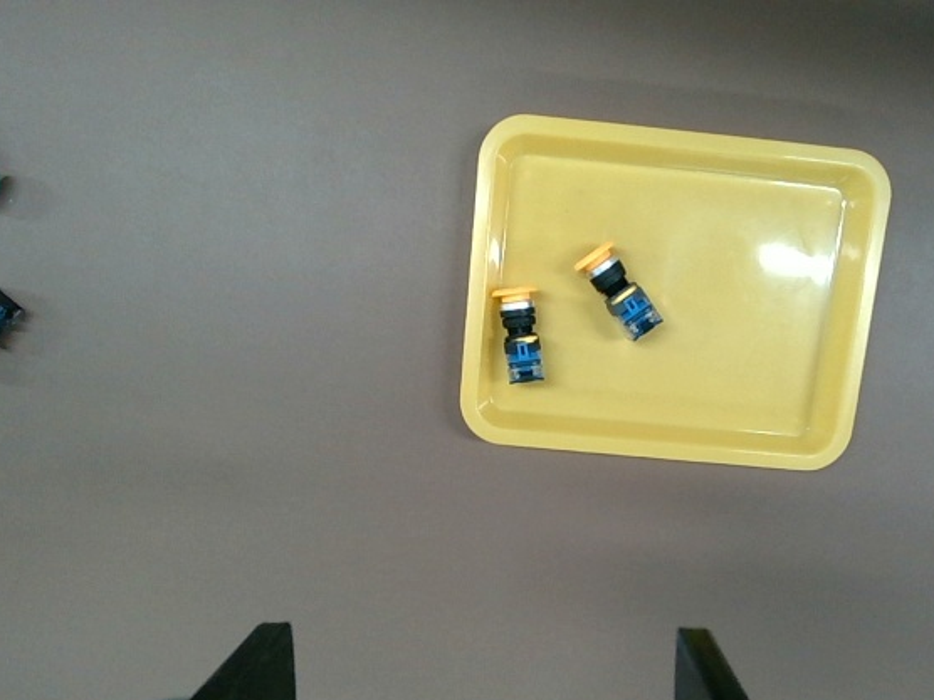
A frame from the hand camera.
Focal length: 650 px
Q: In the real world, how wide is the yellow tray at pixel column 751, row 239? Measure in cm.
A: Roughly 33.4 cm
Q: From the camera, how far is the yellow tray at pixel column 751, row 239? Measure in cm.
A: Roughly 55.3 cm
